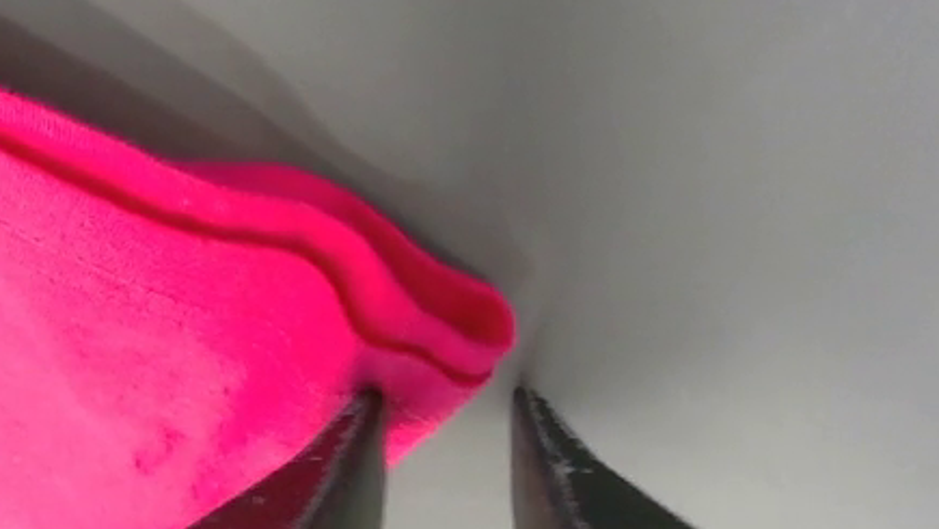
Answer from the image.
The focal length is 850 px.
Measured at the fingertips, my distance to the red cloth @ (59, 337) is 72mm.
